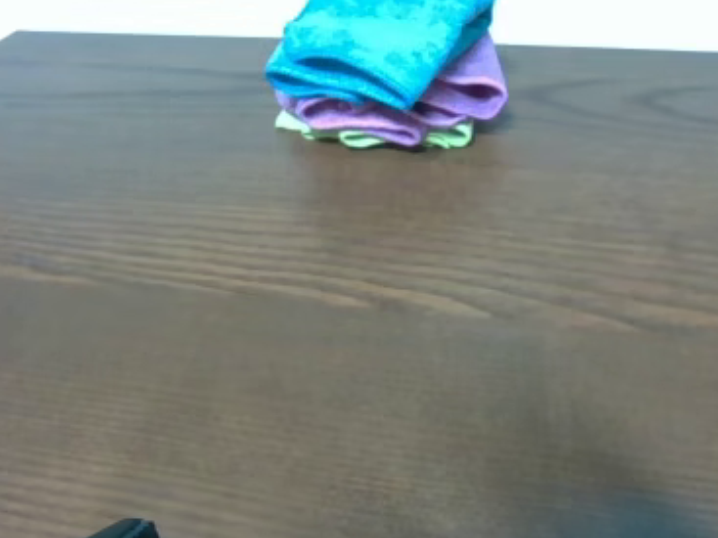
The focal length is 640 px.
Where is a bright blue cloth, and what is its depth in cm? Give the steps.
Position in the image: (382, 28)
Endpoints: (280, 43), (472, 43)
Apparent size = 472 - 280 = 192 px
Actual size ≈ 12.3 cm
Depth = focal length * actual size / apparent size = 640 * 12.3 / 192 = 41.0 cm
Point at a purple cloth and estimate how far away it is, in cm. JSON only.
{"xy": [466, 94], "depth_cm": 42.5}
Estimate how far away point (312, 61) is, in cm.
39.0
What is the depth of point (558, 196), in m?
0.396
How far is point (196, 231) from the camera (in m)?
0.381
